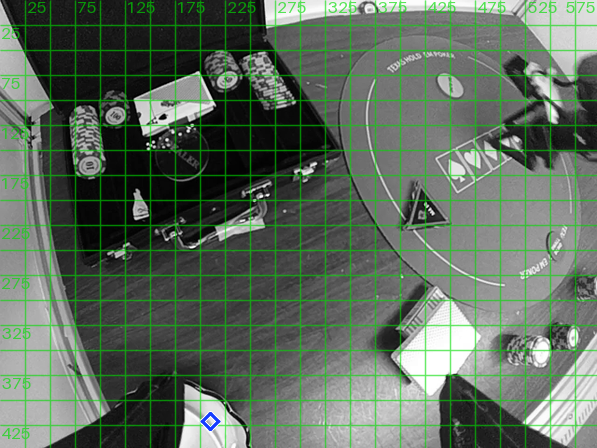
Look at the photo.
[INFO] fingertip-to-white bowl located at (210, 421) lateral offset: 8.4 cm left
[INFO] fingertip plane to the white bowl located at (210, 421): 7.6 cm
